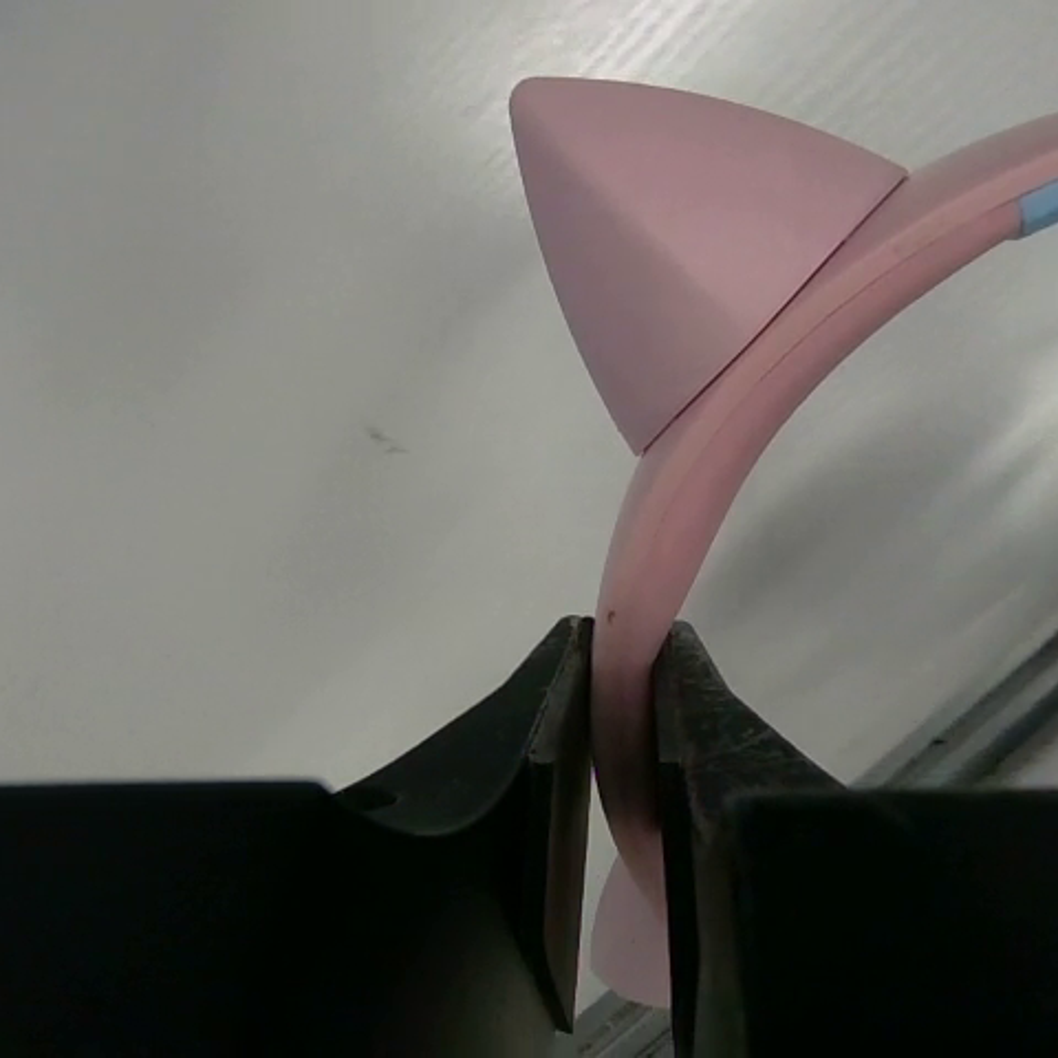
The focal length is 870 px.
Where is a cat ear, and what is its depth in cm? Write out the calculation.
Position in the image: (664, 232)
Edges: (533, 79), (773, 316)
Apparent size = √((773 − 533)² + (316 − 79)²) = 337 px
Physical size ≈ 4.6 cm
Depth = focal length × physical size / apparent size = 870 × 4.6 / 337 = 11.9 cm
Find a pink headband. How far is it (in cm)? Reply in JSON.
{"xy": [719, 452], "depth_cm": 11.4}
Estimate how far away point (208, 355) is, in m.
0.262
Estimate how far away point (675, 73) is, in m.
0.245
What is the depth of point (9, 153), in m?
0.252
